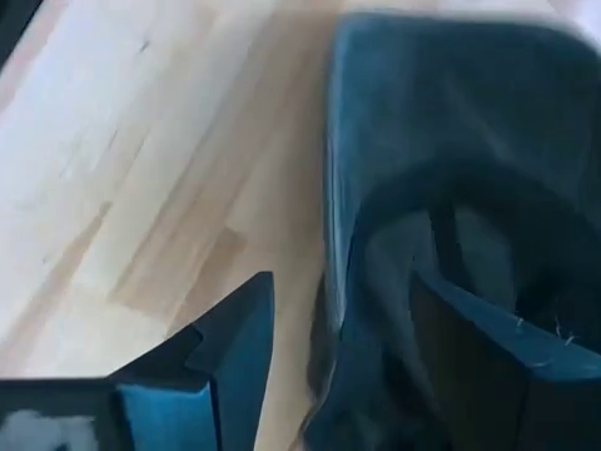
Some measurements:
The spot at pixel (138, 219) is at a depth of 0.168 meters.
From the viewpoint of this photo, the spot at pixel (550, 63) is 0.186 meters away.
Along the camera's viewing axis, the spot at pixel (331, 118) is 0.156 meters out.
